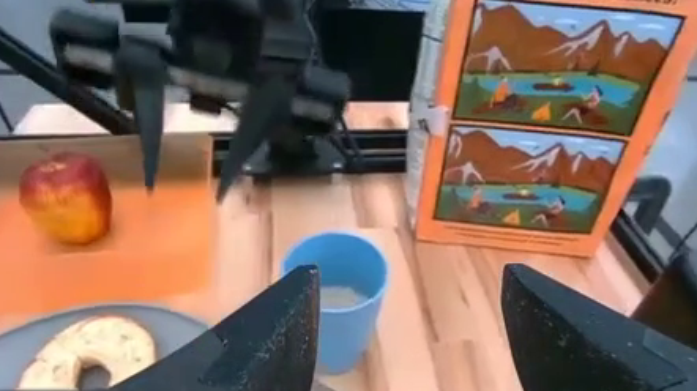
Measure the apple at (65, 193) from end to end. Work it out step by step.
Real size ≈ 8.8 cm
Edge pixels: (65, 153), (65, 243)
Apparent size = 243 − 153 = 90 px
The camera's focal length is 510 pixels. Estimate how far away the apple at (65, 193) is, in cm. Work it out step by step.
Distance = focal length × real size / apparent size = 510 × 8.8 / 90 = 49.9 cm
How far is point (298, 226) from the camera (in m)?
0.558
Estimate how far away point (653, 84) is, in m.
0.431
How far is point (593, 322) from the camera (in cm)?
7.7
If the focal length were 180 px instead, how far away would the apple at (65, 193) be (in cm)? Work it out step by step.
Distance = focal length × real size / apparent size = 180 × 8.8 / 90 = 17.6 cm
